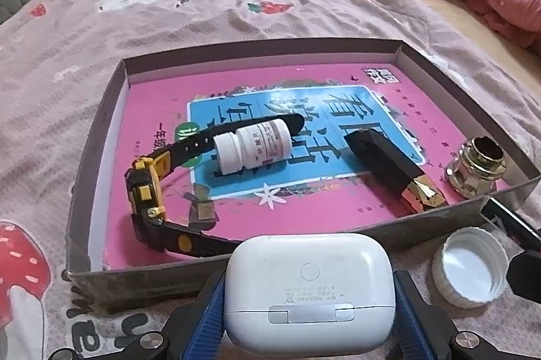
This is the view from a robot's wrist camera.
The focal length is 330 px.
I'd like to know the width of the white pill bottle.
0.027 m
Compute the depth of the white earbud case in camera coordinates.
0.100 m
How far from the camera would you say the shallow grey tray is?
0.163 m
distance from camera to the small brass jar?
0.203 m
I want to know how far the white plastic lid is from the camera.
0.187 m
